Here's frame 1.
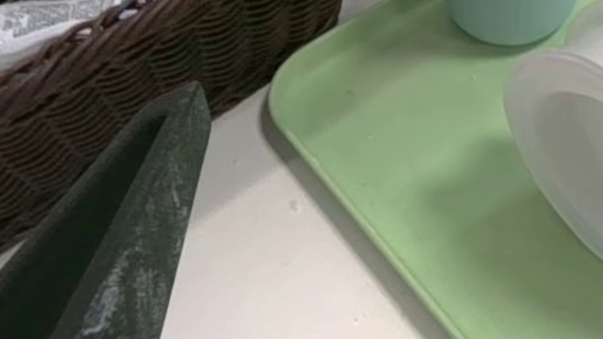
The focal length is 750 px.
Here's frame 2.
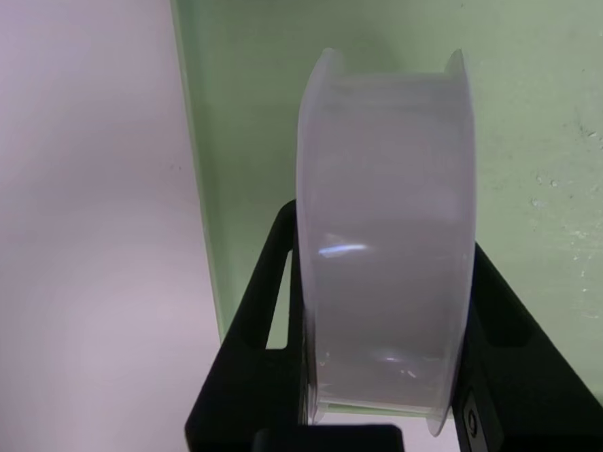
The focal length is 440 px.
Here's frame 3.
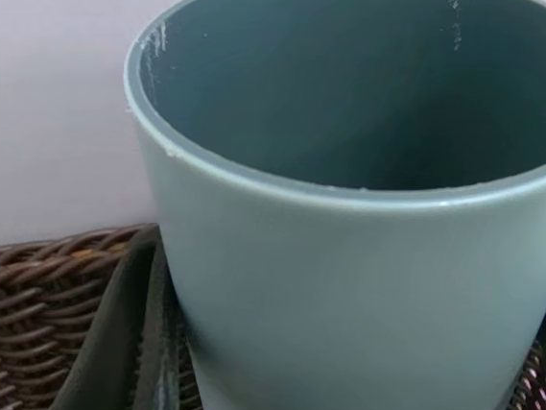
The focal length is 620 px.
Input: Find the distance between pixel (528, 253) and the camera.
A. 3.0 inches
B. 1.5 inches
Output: A
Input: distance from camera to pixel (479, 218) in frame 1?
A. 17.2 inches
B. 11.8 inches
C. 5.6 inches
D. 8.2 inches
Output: B
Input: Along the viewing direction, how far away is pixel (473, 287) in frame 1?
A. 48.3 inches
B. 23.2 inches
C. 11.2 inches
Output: C
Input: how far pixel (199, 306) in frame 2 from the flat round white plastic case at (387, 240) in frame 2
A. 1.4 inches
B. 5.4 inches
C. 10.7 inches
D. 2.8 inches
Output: B
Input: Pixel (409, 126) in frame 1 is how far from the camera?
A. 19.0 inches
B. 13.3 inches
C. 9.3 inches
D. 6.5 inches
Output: B
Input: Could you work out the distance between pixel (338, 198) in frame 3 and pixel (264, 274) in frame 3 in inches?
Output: 0.7 inches
